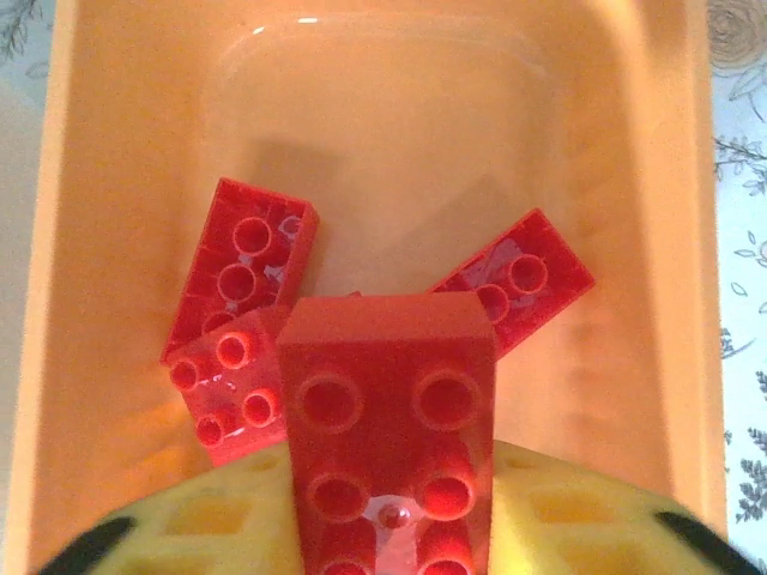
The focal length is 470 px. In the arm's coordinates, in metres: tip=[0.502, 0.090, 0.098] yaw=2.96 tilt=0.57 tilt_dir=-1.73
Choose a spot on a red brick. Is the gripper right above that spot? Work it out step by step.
Red brick: pixel (390, 395)
Where the gripper would land: (392, 465)
Offset right in the image ≈ 0.000 m
Offset up in the image ≈ 0.015 m
Image right, in the arm's axes = (cos(yaw), sin(yaw)) = (cos(2.96), sin(2.96)) = (-0.984, 0.181)
Image up, in the arm's axes = (-sin(yaw), cos(yaw)) = (-0.181, -0.984)
Move = offset right × image right + offset up × image up = 0.000 × (-0.984, 0.181) + 0.015 × (-0.181, -0.984) = (-0.003, -0.015) m
Target = tip + move = (0.502, 0.090) + (-0.003, -0.015) = (0.499, 0.075) m
Length of the move = √((-0.003)² + (-0.015)²) = 0.015 m
Lined up (within 0.02 m)? 0.015 < 0.02, so yes
